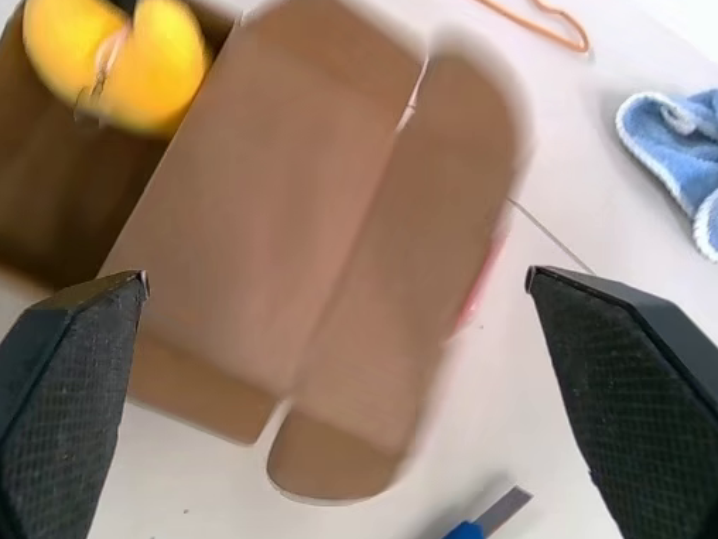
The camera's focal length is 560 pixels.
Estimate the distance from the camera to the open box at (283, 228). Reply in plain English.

It's about 0.209 metres away.

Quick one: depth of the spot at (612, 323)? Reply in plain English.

0.080 metres from the camera.

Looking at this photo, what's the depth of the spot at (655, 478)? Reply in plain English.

Looks like 0.072 metres.

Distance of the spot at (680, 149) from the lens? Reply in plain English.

Depth: 0.492 metres.

